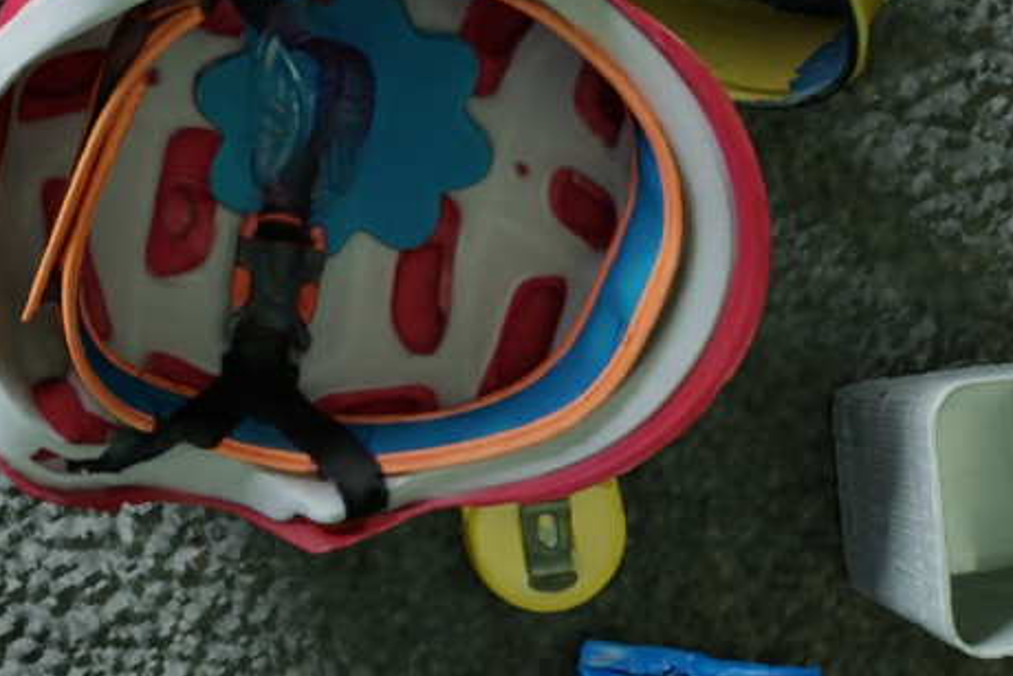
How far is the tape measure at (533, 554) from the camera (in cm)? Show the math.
Edge pixels: (469, 561), (627, 533)
True size ≈ 5.6 cm
Size in the image = √((627 − 469)² + (561 − 533)²) = 160 px
Focal length ≈ 2020 px
Depth = focal length × true size ÷ size in the image = 2020 × 5.6 ÷ 160 = 70.7 cm
